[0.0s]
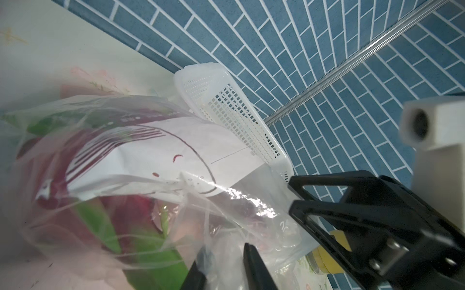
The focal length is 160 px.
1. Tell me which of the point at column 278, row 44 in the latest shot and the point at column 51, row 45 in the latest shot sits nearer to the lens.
point at column 51, row 45 in the latest shot
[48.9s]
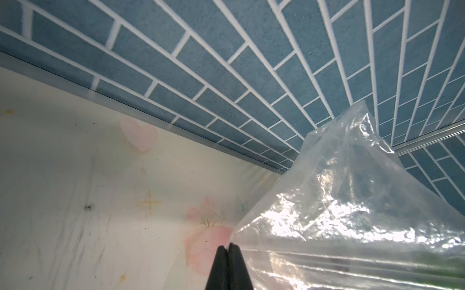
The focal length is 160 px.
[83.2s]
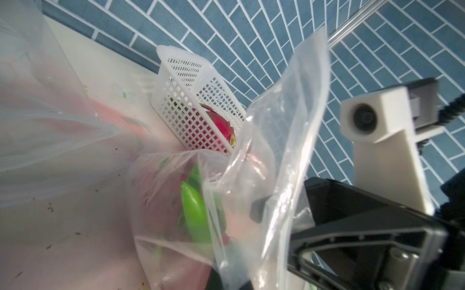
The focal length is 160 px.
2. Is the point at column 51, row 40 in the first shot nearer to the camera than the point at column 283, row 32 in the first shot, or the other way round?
point at column 51, row 40 in the first shot
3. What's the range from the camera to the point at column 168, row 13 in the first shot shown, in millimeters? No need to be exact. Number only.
351
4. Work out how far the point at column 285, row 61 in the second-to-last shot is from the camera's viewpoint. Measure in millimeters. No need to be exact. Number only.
234
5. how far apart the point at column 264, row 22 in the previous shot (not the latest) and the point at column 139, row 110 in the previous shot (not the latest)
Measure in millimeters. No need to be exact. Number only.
208
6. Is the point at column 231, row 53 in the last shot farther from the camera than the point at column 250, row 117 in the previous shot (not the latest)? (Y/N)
Y
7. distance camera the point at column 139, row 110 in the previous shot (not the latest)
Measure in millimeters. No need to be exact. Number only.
256
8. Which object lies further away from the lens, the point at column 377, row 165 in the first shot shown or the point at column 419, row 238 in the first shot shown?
point at column 377, row 165 in the first shot shown
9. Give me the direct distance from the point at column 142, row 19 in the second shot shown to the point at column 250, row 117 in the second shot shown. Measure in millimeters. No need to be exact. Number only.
221
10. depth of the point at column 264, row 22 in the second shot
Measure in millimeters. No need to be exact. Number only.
184
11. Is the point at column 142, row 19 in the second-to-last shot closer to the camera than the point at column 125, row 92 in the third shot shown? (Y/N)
Y
